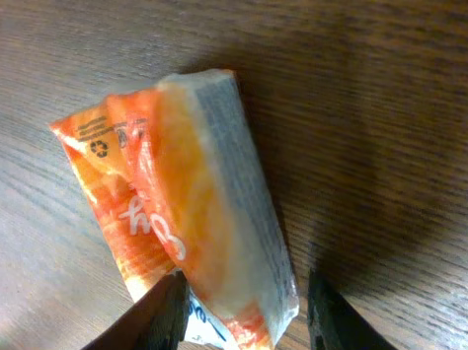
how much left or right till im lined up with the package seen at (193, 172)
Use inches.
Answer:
left by 0.4 in
